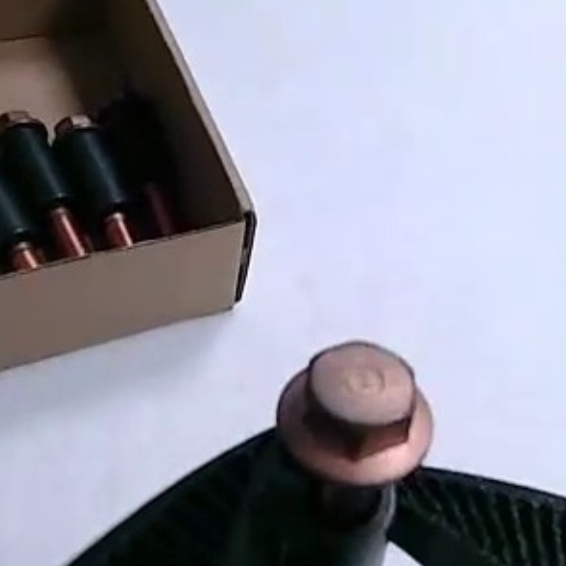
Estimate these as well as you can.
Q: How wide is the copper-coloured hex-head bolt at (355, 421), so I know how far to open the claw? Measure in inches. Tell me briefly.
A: About 0.7 inches.
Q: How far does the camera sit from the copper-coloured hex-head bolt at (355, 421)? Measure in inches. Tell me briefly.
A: Somewhere near 4.0 inches.
